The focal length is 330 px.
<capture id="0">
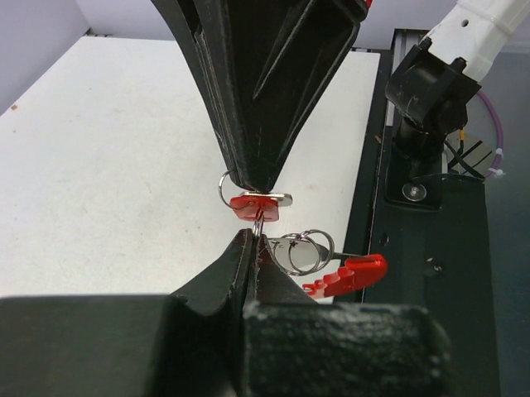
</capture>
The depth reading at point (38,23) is 69.0 cm.
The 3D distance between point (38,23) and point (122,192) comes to 49.7 cm.
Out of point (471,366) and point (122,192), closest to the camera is point (471,366).
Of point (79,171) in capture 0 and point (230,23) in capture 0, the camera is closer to point (230,23) in capture 0.
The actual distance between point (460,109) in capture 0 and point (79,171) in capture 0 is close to 55.2 cm.
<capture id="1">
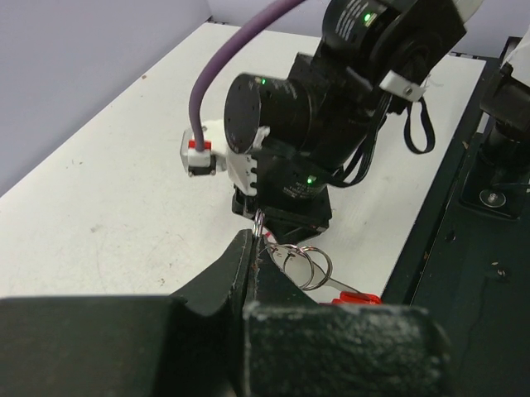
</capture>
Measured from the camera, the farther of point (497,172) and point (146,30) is point (146,30).
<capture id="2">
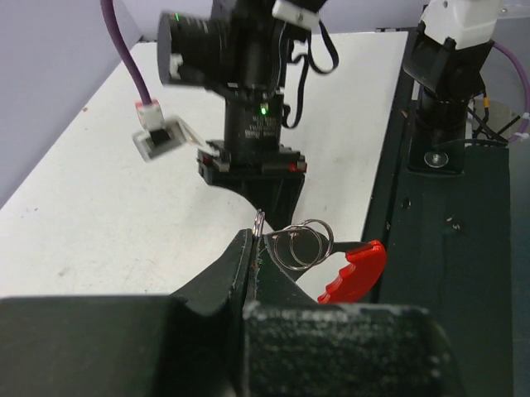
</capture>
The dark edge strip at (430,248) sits 39.5 cm from the camera.
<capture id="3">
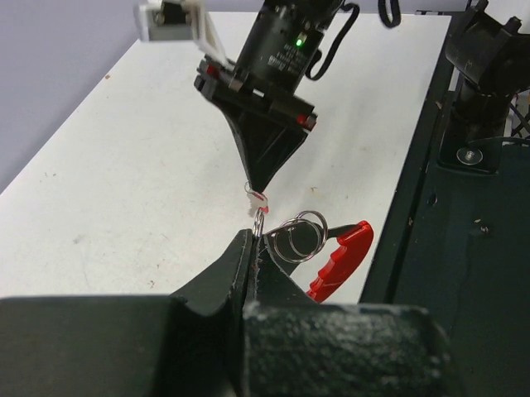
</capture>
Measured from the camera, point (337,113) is 53.1 cm away.
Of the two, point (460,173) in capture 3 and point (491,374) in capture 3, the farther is point (460,173) in capture 3.
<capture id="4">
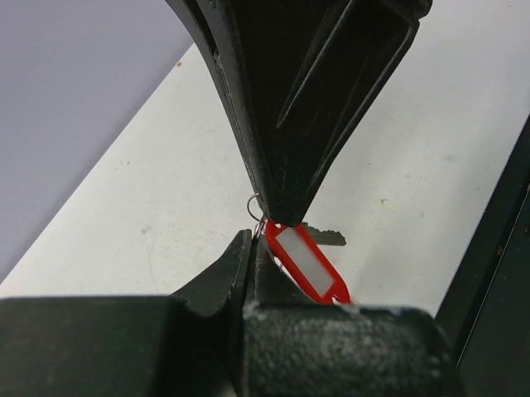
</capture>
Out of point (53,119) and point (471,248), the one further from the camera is point (53,119).
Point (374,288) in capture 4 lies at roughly 37.5 cm from the camera.
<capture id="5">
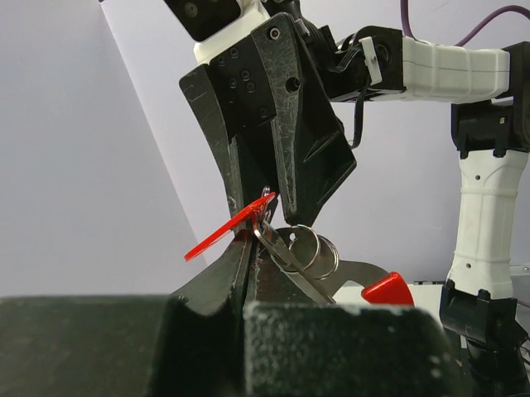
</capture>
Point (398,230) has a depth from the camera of 77.6 cm.
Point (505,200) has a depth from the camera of 40.9 cm.
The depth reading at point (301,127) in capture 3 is 28.3 cm.
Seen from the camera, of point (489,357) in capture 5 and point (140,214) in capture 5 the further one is point (140,214) in capture 5.
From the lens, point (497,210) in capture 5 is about 41.1 cm away.
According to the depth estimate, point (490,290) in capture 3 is 34.7 cm from the camera.
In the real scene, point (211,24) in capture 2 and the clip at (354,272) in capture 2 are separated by 22.3 cm, point to point.
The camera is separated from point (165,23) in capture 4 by 74.4 cm.
